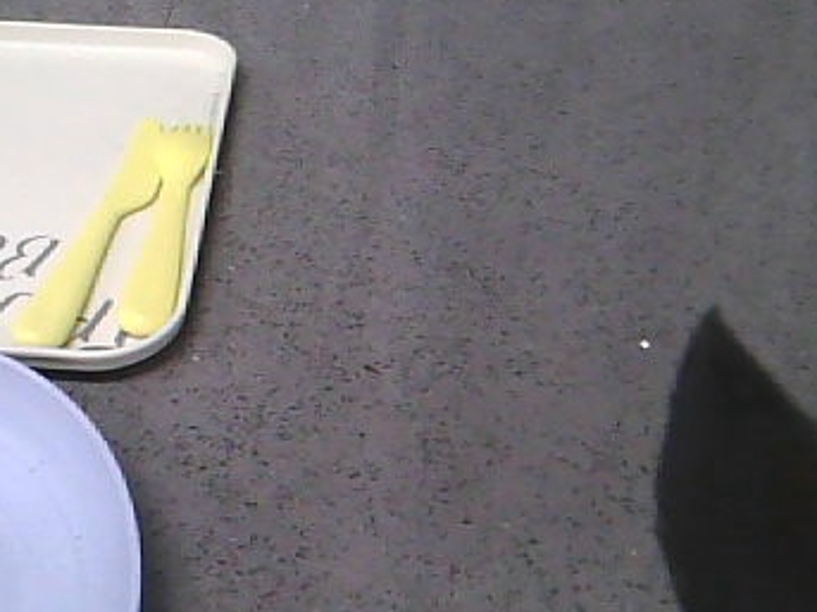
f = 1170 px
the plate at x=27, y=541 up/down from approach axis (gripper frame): 172 mm down.
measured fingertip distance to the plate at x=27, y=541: 273 mm.
